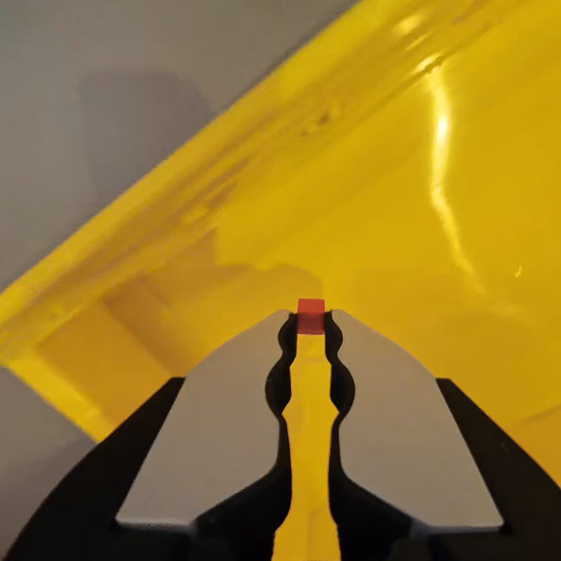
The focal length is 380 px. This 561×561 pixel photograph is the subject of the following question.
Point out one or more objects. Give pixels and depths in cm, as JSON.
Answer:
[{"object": "small red block", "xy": [310, 317], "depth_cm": 13.7}]

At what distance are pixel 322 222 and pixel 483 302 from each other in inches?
3.52

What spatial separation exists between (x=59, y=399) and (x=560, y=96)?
0.769 ft

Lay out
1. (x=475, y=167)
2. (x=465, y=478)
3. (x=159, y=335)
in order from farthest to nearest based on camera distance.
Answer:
1. (x=159, y=335)
2. (x=475, y=167)
3. (x=465, y=478)

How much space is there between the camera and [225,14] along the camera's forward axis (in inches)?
6.27

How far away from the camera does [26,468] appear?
24.6cm

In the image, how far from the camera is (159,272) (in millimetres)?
190

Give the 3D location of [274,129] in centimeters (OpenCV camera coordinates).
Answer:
(-0.1, -3.2, 9.2)

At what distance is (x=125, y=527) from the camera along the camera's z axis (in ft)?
0.193

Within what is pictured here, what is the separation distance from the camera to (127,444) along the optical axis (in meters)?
0.075

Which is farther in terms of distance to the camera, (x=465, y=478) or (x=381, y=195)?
(x=381, y=195)

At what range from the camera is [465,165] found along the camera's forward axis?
0.164 m

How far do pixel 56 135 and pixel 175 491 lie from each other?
6.49 inches

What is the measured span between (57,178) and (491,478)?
0.647 ft

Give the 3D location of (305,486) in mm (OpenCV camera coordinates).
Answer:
(17, 134, 228)

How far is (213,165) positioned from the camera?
8.6cm

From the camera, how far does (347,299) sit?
0.188 m

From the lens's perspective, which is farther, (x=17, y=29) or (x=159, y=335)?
(x=159, y=335)
